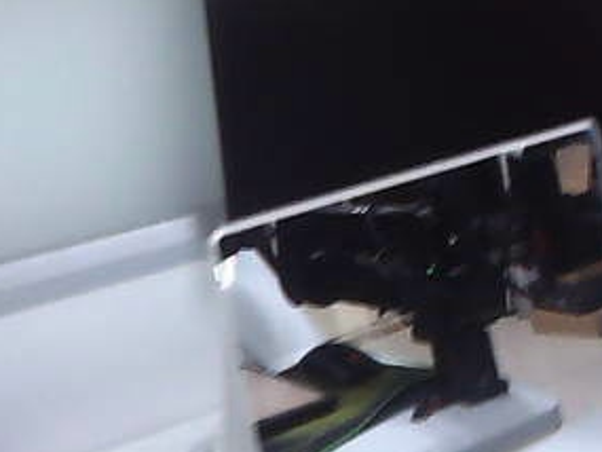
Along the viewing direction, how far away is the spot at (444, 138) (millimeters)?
Approx. 682 mm.
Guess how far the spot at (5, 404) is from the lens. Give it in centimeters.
Approx. 68.8 cm.
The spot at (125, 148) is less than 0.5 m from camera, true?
No.
